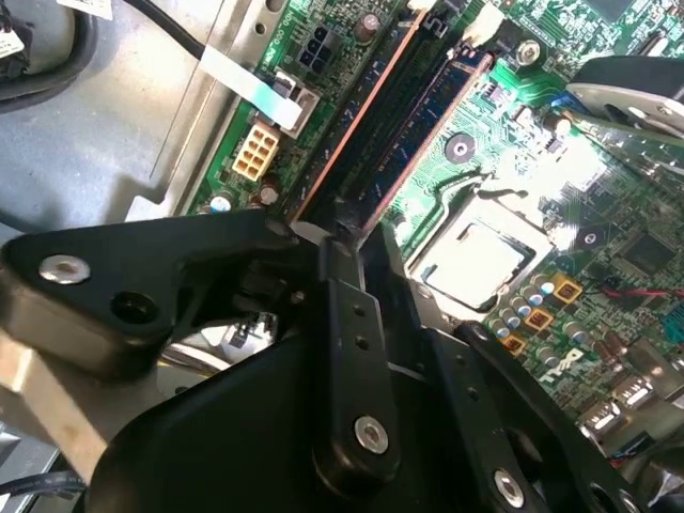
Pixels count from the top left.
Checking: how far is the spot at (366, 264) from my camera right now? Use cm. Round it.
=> Estimated at 14 centimeters.
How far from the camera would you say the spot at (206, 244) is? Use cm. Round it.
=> I'd say 9 centimeters.
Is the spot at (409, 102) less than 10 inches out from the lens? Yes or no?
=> Yes
